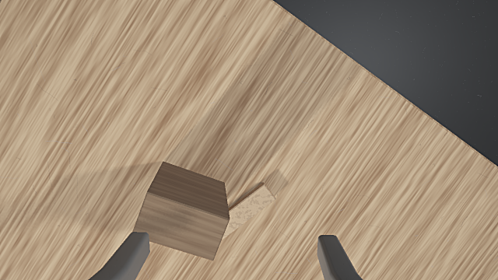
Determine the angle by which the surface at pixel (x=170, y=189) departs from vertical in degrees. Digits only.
0

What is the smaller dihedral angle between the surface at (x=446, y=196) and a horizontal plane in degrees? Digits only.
0

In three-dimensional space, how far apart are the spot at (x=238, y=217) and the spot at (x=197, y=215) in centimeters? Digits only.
8

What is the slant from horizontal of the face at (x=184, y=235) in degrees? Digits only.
0

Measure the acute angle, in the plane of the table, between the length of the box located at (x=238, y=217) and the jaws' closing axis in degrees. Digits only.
37

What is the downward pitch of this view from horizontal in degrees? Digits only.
78

